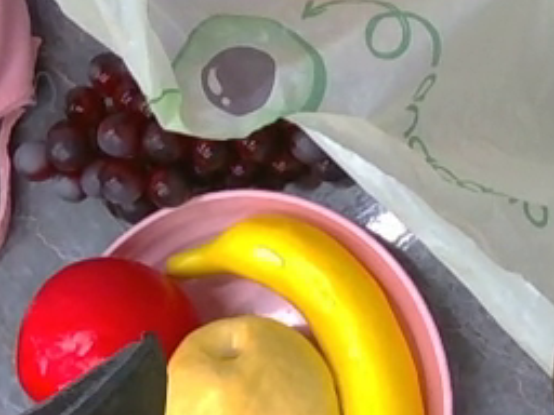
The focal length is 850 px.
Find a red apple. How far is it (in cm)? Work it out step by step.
Location: (94, 325)
Edges: (18, 346), (181, 288)
Size in pixels = sqrt((181 - 18)^2 + (346 - 288)^2) = 173 px
Actual size: about 7.2 cm
Depth = focal length * actual size / size in pixels = 850 * 7.2 / 173 = 35.4 cm
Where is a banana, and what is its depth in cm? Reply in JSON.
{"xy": [332, 333], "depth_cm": 36.0}
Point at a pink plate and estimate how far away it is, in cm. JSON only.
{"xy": [431, 375], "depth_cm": 36.0}
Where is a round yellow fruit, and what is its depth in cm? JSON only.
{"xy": [249, 409], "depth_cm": 32.8}
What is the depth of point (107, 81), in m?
0.41
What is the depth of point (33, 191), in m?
0.46
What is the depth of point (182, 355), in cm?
34.7
